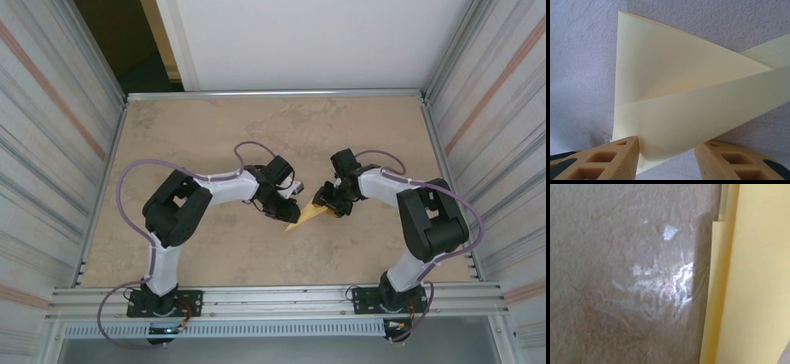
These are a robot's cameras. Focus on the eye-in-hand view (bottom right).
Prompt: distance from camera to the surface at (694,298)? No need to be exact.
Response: Its depth is about 3 in.

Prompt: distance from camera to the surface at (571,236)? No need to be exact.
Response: Its depth is about 3 in.

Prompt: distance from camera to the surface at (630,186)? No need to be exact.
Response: Its depth is about 3 in.

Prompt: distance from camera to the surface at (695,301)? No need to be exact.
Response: Its depth is about 3 in.

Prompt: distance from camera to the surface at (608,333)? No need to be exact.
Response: Its depth is about 3 in.

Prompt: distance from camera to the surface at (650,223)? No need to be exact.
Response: Its depth is about 3 in.

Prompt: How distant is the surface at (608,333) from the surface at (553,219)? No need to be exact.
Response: Straight line: 1 in.

